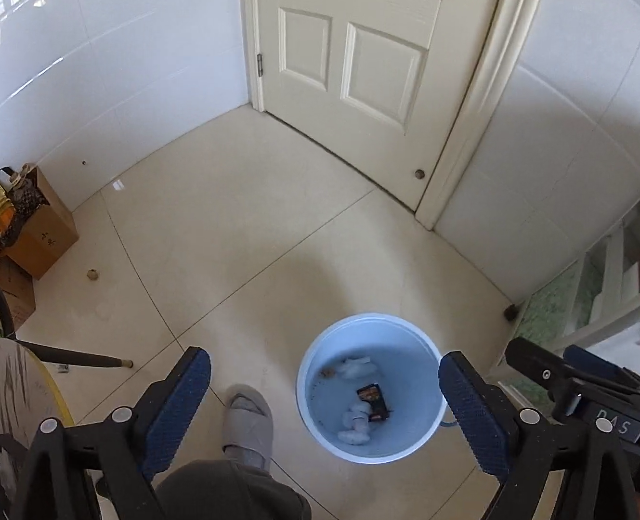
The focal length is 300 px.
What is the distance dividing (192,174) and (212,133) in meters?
0.195

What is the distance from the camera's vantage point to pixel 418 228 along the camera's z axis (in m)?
0.793

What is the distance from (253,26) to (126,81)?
0.408 m

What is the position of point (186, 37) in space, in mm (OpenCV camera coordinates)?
(-384, -636, 614)

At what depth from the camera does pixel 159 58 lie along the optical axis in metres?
0.614

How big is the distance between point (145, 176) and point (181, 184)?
14.9cm

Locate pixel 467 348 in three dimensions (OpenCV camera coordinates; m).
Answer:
(0.360, 0.218, 0.643)

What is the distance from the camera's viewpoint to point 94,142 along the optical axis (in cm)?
66.6

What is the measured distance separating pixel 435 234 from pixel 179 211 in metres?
0.716

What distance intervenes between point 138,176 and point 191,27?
499mm

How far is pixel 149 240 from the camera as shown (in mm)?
714

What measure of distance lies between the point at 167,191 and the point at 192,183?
0.082 metres

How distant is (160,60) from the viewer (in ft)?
2.040

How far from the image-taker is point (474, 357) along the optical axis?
24.97 inches

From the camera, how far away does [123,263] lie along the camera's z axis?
0.677 m

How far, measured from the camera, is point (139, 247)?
70.3 centimetres

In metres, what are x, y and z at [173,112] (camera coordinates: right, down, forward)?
(-0.473, -0.473, 0.794)

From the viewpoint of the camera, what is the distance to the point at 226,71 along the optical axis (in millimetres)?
794
